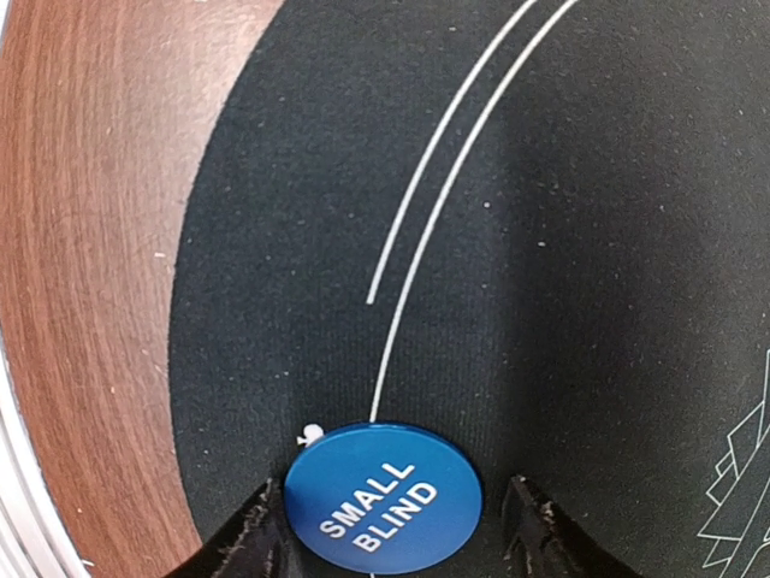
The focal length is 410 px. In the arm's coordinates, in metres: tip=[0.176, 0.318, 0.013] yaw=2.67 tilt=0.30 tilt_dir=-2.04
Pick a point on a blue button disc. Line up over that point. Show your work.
Blue button disc: at (383, 496)
Where the gripper would land: (397, 504)
Offset right in the image ≈ -0.004 m
Offset up in the image ≈ 0.006 m
Image right, in the arm's axes = (cos(yaw), sin(yaw)) = (cos(2.67), sin(2.67)) = (-0.891, 0.454)
Image up, in the arm's axes = (-sin(yaw), cos(yaw)) = (-0.454, -0.891)
Move = offset right × image right + offset up × image up = -0.004 × (-0.891, 0.454) + 0.006 × (-0.454, -0.891) = (0.001, -0.007) m
New position = tip + move = (0.176, 0.318) + (0.001, -0.007) = (0.177, 0.311) m
Length of the move = √(0.001² + (-0.007)²) = 0.007 m
Lined up to begin with (within 0.02 m)? 0.007 < 0.02, so yes
